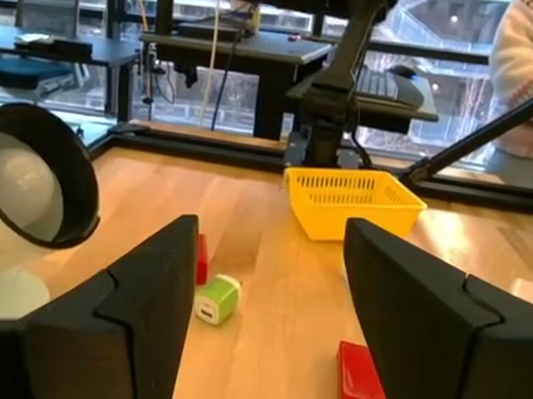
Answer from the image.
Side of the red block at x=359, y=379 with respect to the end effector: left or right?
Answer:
right
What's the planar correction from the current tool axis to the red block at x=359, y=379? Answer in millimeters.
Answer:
right by 87mm, down by 212mm
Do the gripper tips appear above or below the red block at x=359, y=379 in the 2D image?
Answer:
above
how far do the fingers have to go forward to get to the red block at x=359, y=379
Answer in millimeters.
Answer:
about 156mm
